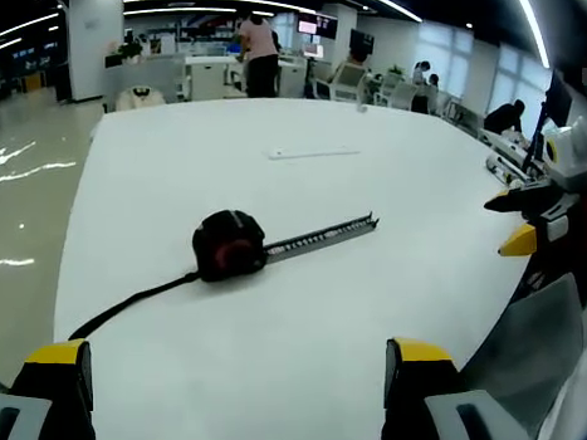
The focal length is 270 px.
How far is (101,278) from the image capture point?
0.279 metres

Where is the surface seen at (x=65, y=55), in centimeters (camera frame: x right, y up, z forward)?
(-445.1, 341.1, 314.5)

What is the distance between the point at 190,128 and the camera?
71.7 cm

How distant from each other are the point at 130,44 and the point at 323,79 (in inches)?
104.17

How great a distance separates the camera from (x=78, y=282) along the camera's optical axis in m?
0.263

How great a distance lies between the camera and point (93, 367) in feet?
0.624

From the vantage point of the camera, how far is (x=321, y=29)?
328.7 centimetres

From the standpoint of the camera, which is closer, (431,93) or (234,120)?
(234,120)

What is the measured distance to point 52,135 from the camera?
2.458 metres

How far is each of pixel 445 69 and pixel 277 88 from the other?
436.8cm

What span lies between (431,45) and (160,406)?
23.479 ft

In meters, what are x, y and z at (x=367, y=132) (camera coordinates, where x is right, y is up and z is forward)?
(0.290, 0.325, 0.952)

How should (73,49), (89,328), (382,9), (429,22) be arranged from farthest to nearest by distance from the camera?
(382,9) > (429,22) > (73,49) > (89,328)

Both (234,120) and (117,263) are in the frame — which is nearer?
(117,263)

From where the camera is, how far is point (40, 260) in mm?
1133

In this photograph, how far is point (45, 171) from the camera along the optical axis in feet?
6.027

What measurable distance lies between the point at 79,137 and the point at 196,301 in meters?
3.568

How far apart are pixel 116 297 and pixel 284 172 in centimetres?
42.0

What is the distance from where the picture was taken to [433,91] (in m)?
3.903

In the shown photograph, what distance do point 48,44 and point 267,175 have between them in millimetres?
6606

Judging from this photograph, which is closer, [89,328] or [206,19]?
[89,328]

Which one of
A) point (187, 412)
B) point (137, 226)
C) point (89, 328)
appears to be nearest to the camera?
point (187, 412)

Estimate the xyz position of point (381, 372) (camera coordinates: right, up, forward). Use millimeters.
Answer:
(108, -173, 260)
